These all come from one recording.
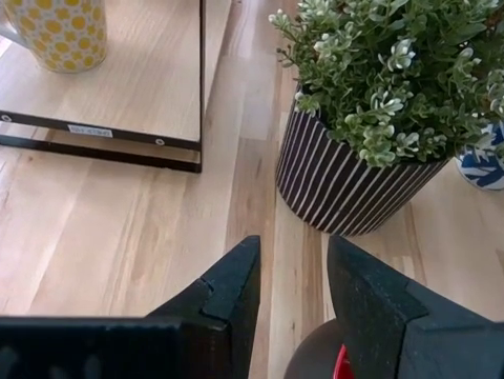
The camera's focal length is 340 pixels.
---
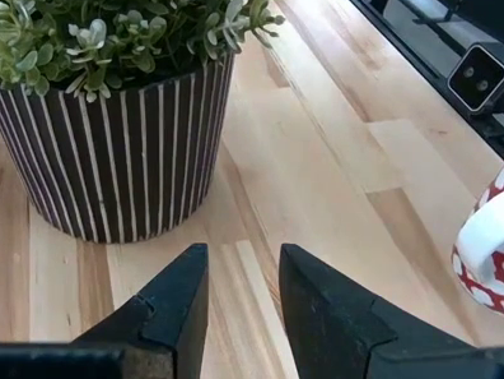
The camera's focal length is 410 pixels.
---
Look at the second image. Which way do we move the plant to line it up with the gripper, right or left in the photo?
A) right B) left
A)

